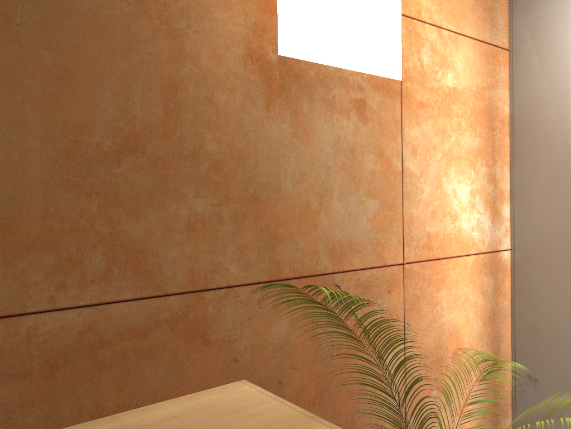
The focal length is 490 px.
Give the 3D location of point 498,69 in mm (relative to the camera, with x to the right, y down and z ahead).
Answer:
(1017, -690, 2357)

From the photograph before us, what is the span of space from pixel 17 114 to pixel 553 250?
7.21ft

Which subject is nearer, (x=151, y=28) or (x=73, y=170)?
(x=73, y=170)

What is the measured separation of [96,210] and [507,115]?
200cm

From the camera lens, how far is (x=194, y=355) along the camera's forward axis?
1395 millimetres

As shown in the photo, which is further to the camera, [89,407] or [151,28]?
[151,28]

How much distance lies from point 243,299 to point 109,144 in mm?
590

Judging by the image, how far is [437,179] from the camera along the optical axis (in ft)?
6.80

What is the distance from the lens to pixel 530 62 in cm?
233

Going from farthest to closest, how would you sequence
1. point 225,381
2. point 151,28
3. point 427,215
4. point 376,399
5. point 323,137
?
point 427,215
point 376,399
point 323,137
point 225,381
point 151,28

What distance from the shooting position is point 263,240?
5.04ft

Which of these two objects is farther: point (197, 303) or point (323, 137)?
point (323, 137)

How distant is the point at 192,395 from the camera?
138 cm

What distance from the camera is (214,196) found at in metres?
1.43

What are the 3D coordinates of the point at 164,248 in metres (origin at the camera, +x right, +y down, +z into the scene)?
(-0.33, 0.09, 1.34)

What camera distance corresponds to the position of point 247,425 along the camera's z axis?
1180mm

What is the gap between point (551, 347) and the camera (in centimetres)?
229

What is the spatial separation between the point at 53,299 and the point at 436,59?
1702 millimetres

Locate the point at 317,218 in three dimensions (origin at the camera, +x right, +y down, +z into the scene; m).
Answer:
(0.11, 0.01, 1.67)

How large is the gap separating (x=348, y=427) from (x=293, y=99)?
116 cm

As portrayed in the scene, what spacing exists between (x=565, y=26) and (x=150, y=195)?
1.99 meters

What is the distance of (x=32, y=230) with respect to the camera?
3.75ft

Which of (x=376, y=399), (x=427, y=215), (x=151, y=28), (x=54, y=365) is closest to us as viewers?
(x=54, y=365)
